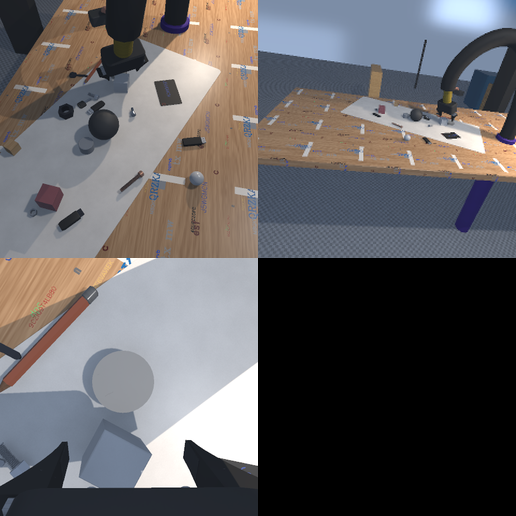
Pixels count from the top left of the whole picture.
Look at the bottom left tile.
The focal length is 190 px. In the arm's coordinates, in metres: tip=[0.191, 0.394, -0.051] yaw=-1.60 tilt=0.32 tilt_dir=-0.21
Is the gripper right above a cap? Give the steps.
Cap: at (123, 381)
Spot straight below the gripper: (125, 448)
Error right in the image ~ 0.002 m
Error up in the image ~ 0.042 m
Image right, in the arm's axes = (cos(yaw), sin(yaw)) = (cos(-1.60), sin(-1.60)) = (-0.029, -1.000)
Image up, in the arm's axes = (-sin(yaw), cos(yaw)) = (1.000, -0.029)
Move = error right * image right + error up * image up = 0.002 * (-0.029, -1.000) + 0.042 * (1.000, -0.029) = (0.042, -0.003) m
Target = tip + move = (0.191, 0.394) + (0.042, -0.003) = (0.233, 0.391) m
Length of the move = sqrt(0.042**2 + (-0.003)**2) = 0.042 m
Lined up (within 0.02 m)? 0.042 >= 0.02, so no
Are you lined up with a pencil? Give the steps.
Pencil: at (48, 338)
Spot straight below the gripper: (125, 448)
Error right in the image ~ -0.052 m
Error up in the image ~ 0.076 m
Image right, in the arm's axes = (cos(yaw), sin(yaw)) = (cos(-1.60), sin(-1.60)) = (-0.029, -1.000)
Image up, in the arm's axes = (-sin(yaw), cos(yaw)) = (1.000, -0.029)
Move = error right * image right + error up * image up = -0.052 * (-0.029, -1.000) + 0.076 * (1.000, -0.029) = (0.078, 0.050) m
Target = tip + move = (0.191, 0.394) + (0.078, 0.050) = (0.269, 0.444) m
Length of the move = sqrt(0.078**2 + 0.050**2) = 0.093 m
Lined up (within 0.02 m)? 0.093 >= 0.02, so no
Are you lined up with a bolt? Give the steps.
Bolt: at (12, 461)
Spot straight below the gripper: (125, 448)
Error right in the image ~ -0.083 m
Error up in the image ~ -0.016 m
Image right, in the arm's axes = (cos(yaw), sin(yaw)) = (cos(-1.60), sin(-1.60)) = (-0.029, -1.000)
Image up, in the arm's axes = (-sin(yaw), cos(yaw)) = (1.000, -0.029)
Move = error right * image right + error up * image up = -0.083 * (-0.029, -1.000) + (-0.016) * (1.000, -0.029) = (-0.014, 0.083) m
Target = tip + move = (0.191, 0.394) + (-0.014, 0.083) = (0.177, 0.477) m
Length of the move = sqrt((-0.014)**2 + 0.083**2) = 0.084 m
Lined up (within 0.02 m)? 0.084 >= 0.02, so no
